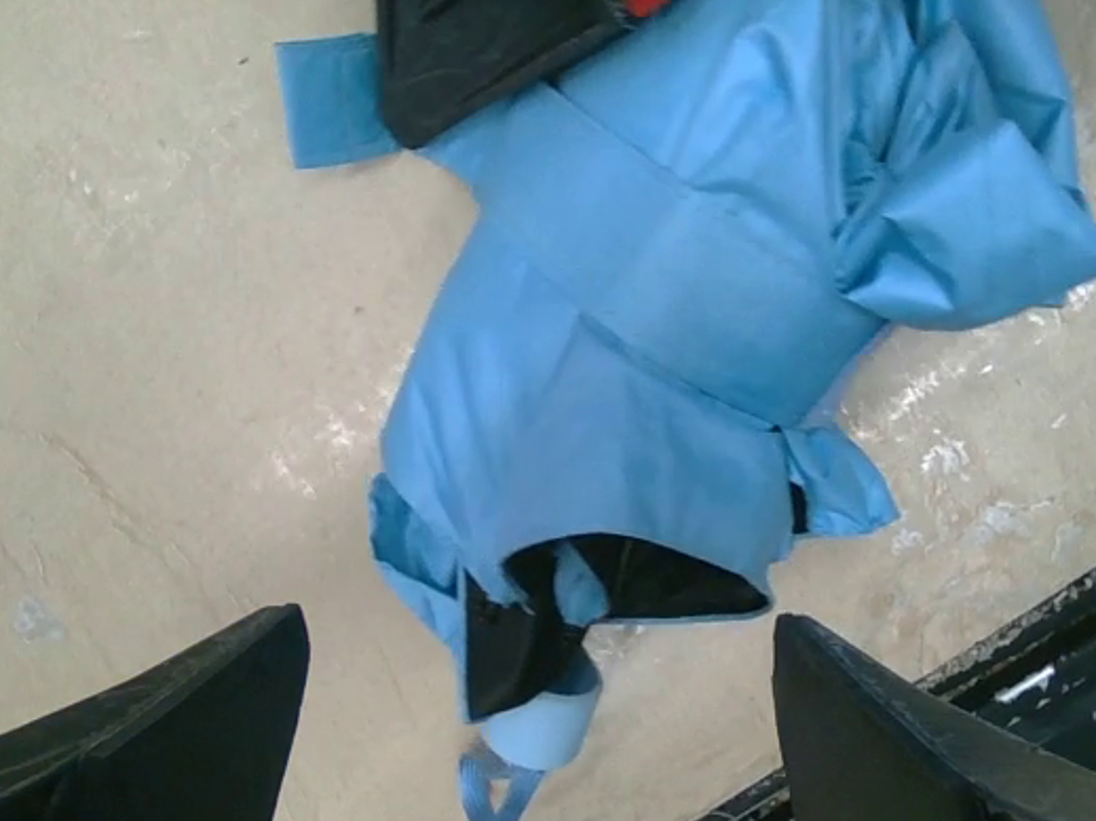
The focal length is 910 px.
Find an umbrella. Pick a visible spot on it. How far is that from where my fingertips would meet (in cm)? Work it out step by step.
Where the fingertips would meet: at (536, 627), depth ≈ 14.8 cm
Umbrella: at (778, 186), depth ≈ 16.7 cm
Ahead = object depth − fingertip depth = 16.7 − 14.8 = 1.9 cm
Right of the fingertips ≈ 4.3 cm
Down from the fingertips ≈ -7.8 cm
Straight-line distance = √(ahead² + right² + down²) = √(1.9² + 4.3² + (-7.8)²) = 9.1 cm
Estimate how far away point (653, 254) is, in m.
0.177
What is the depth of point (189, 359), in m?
0.261
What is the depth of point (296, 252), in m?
0.251
